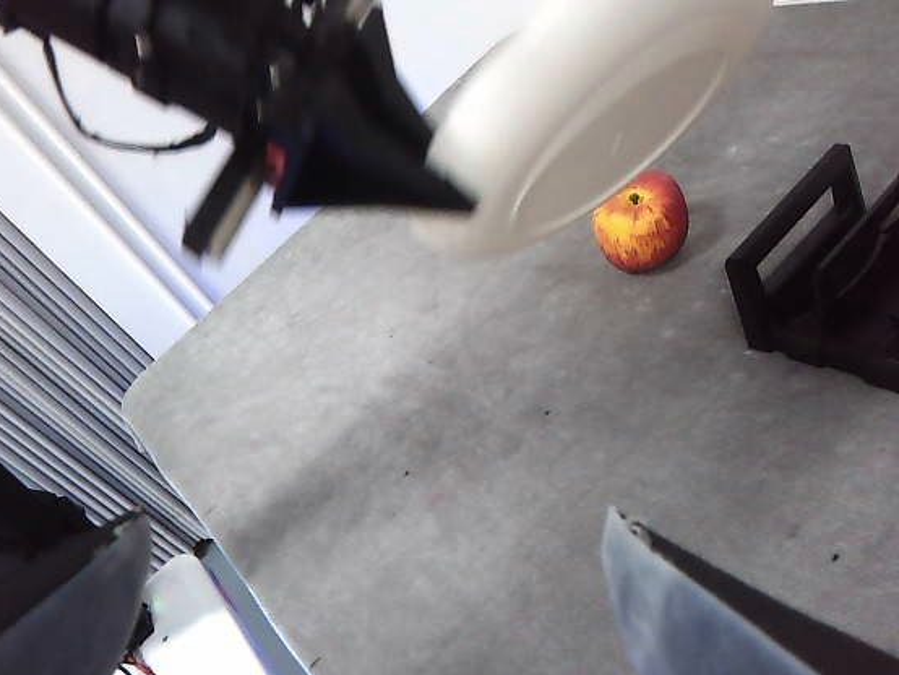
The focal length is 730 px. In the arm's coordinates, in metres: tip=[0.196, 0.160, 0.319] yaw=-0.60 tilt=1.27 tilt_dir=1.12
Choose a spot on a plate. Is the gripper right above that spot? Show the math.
Plate: pixel (591, 98)
Spot straight below the gripper: below the picture
Offset right in the picture ~ 0.073 m
Offset up in the picture ~ 0.219 m
Picture right, in the arm's axes = (cos(yaw), sin(yaw)) = (cos(-0.60), sin(-0.60)) = (0.825, -0.565)
Picture up, in the arm's axes = (-sin(yaw), cos(yaw)) = (0.565, 0.825)
Move = offset right * picture right + offset up * picture up = 0.073 * (0.825, -0.565) + 0.219 * (0.565, 0.825) = (0.184, 0.139) m
New position = tip + move = (0.196, 0.160) + (0.184, 0.139) = (0.380, 0.299) m
Distance to move = sqrt(0.184**2 + 0.139**2) = 0.231 m
Lined up (within 0.02 m)? 0.231 >= 0.02, so no
